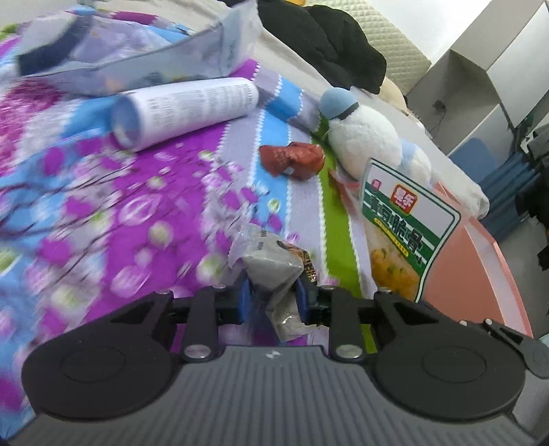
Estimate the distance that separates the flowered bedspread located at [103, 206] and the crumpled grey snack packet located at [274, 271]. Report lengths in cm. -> They're about 12.9 centimetres apart.
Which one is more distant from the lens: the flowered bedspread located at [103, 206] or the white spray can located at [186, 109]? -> The white spray can, I'd say.
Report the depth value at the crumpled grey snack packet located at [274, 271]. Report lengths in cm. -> It's roughly 13.3 centimetres from the lens.
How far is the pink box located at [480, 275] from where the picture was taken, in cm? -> Maybe 21.1 centimetres.
